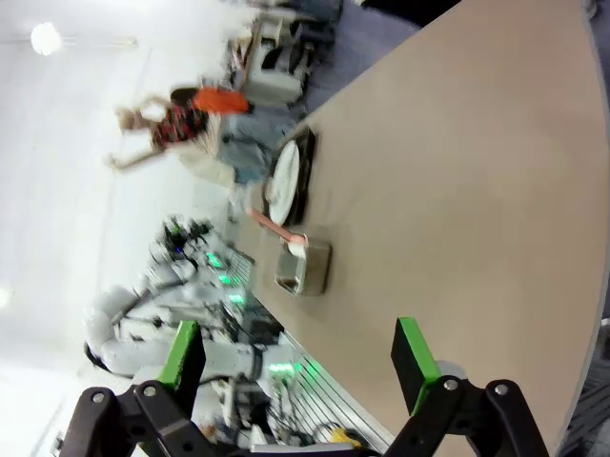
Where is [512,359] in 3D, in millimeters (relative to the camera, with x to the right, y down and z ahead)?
(189, 115, 263)

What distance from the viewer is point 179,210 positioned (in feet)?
15.075

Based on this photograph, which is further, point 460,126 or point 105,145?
point 105,145

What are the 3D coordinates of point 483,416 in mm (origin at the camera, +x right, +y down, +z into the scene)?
(57, 59, 90)

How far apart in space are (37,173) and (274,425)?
472.4cm

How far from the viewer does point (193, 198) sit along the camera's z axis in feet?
15.250

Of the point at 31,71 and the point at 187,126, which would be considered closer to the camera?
the point at 187,126

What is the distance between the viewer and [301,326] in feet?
2.478

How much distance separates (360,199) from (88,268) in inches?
188.63

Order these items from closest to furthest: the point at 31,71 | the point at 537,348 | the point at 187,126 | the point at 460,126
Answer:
1. the point at 537,348
2. the point at 460,126
3. the point at 187,126
4. the point at 31,71

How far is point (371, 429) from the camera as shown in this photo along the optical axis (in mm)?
670

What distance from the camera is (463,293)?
13.38 inches

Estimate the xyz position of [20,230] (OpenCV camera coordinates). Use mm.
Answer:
(-4046, -45, 3706)

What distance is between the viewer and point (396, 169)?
50.1 cm

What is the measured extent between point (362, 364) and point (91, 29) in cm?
541.3

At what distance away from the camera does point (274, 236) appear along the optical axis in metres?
1.094

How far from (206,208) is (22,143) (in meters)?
3.001

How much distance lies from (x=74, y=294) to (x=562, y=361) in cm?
528.0

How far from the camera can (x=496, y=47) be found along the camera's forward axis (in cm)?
31.9

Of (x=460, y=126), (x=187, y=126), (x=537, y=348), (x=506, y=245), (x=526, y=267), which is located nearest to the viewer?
(x=537, y=348)

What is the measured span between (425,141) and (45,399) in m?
4.237

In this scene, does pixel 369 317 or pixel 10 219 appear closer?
pixel 369 317

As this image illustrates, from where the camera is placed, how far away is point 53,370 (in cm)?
340.5
